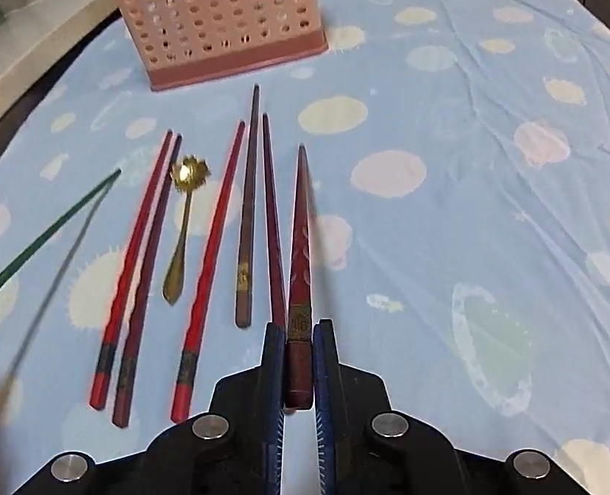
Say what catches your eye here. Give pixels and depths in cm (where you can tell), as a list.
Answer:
- dark red chopstick (302, 232)
- blue patterned cloth (555, 246): 22.5 cm

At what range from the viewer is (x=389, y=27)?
0.42 metres

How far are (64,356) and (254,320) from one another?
12.2 centimetres

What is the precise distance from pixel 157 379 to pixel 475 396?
15.7 centimetres

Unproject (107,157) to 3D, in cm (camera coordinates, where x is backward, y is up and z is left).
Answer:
(-36.5, 7.7, 17.2)

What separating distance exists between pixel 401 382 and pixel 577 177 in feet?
0.57

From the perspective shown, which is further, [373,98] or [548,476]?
[373,98]

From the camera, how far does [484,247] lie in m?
0.23

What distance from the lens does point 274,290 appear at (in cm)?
24.6

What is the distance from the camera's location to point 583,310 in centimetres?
19.7

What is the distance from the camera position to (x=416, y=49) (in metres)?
0.38

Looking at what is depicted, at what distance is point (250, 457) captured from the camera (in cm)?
6.9

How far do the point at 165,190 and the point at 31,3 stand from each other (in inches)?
34.75

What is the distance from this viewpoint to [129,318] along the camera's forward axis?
248 mm

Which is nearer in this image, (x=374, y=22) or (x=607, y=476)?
(x=607, y=476)

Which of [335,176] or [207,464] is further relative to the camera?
[335,176]

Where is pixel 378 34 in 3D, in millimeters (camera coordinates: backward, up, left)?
(-414, 210, -74)

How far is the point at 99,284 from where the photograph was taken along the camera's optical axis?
275 millimetres
